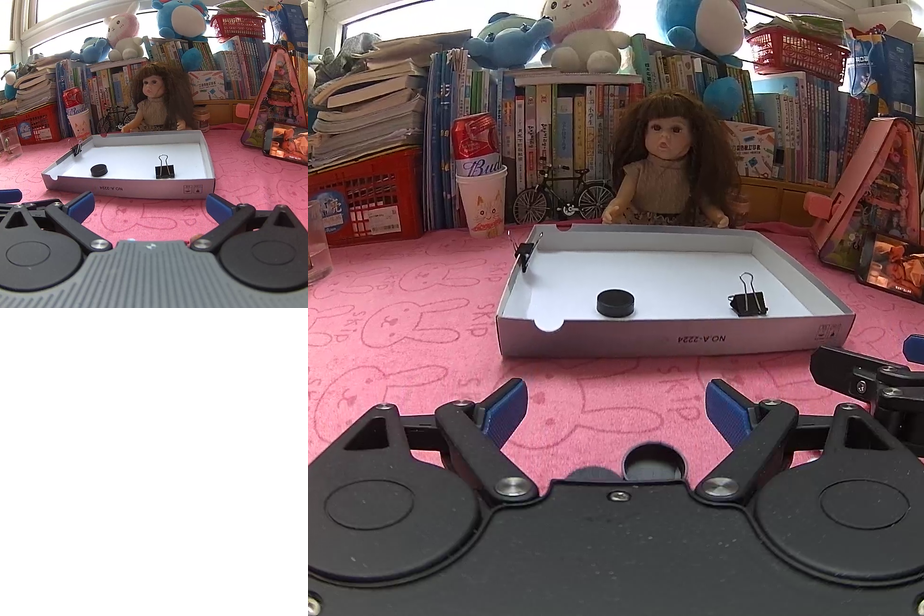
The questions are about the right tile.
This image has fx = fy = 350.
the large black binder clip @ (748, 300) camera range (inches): 13.1
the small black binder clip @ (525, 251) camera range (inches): 13.9
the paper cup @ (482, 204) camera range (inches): 18.5
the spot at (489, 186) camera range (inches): 18.0
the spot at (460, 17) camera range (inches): 20.4
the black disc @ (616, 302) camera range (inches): 12.4
